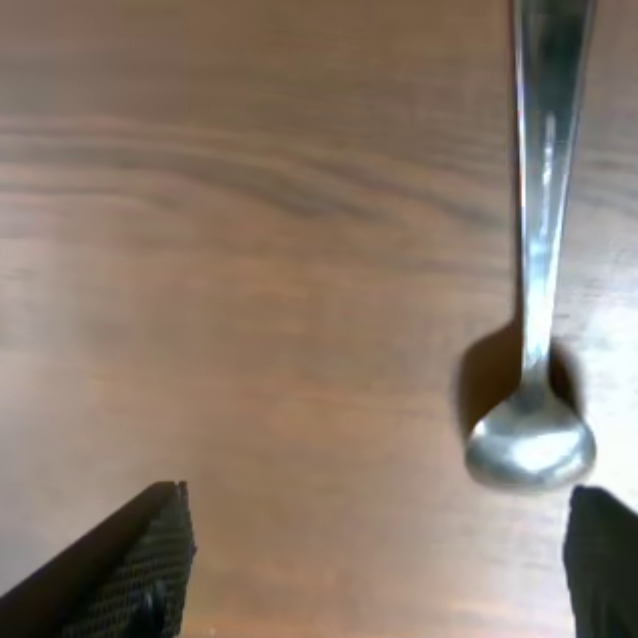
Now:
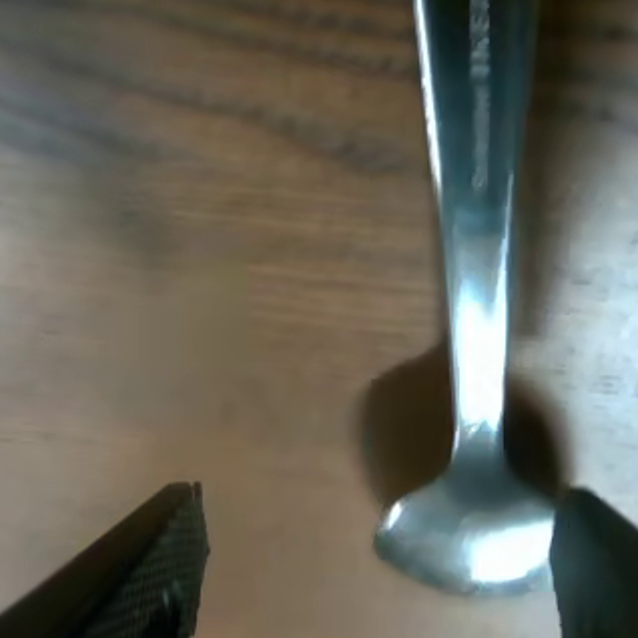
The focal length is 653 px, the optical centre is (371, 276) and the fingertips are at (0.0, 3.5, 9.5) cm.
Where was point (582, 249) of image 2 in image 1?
[586, 267]
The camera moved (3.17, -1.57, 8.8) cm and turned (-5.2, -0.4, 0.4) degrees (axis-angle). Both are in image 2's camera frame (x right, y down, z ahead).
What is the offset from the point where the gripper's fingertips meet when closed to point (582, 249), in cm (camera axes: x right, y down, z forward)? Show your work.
In image 1: (586, 267)
Lens distortion: small
Corrected for the turn = (586, 267) rotated by (5.2, 0.4, -0.4) degrees = (592, 206)
Shift in y = 206 - 249 = -43 px
Pixels from centre = 206 - 276 = -70 px
Depth = (focal length * move down - pixels from centre * move ahead) / shift = (653 * (-1.57) - (-70) * 8.8) / (-43) = (-1025.21 - (-616)) / (-43) = -409.21 / (-43) = 9.5 cm
Right of the camera = (x - centre x) * depth / focal length = (582 - 371) * 9.5 / 653 = 3.1 cm
Down from the camera = (y - centre y) * depth / focal length = (249 - 276) * 9.5 / 653 = -0.4 cm
Offset = (right, down, depth) - fingertips = (3.1, -0.4, 9.5) - (0.0, 3.5, 9.5) = (3.1, -3.9, 0.0) cm
Would the fingertips close on that exact spot? no
